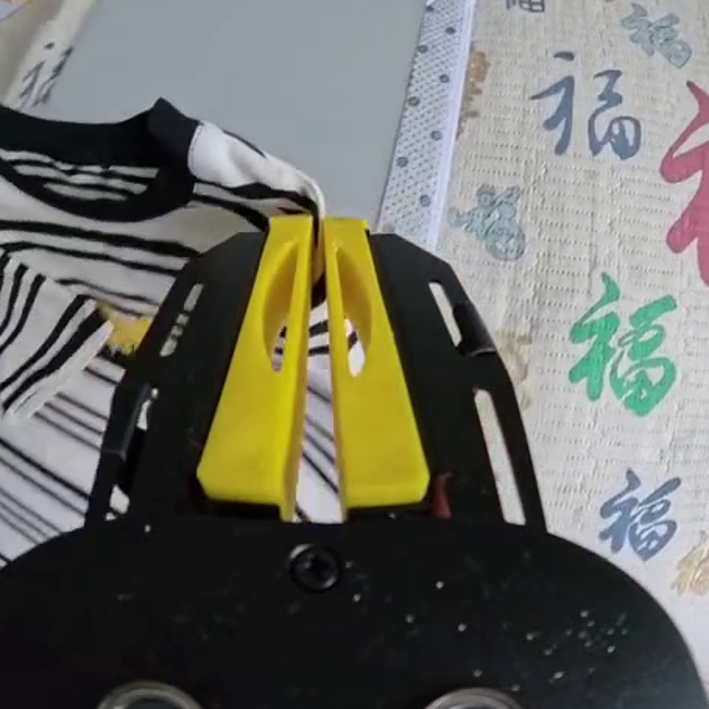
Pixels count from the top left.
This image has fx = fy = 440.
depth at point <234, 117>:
0.353 m
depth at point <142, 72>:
0.362 m
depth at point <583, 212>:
0.330 m
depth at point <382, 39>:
0.339 m
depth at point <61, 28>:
0.392 m
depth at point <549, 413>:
0.333 m
